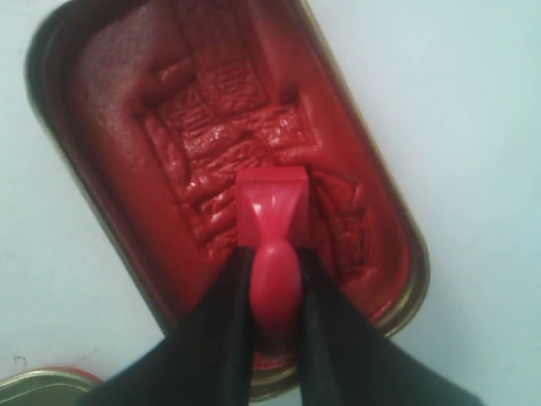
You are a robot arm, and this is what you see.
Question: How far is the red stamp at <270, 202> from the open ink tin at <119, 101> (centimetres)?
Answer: 5

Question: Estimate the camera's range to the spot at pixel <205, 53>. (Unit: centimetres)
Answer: 12

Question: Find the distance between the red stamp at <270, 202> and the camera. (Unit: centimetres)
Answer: 10

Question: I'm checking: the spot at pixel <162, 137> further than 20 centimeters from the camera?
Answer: no

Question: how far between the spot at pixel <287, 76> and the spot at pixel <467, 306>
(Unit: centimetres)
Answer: 10

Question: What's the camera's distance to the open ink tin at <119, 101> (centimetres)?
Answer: 12

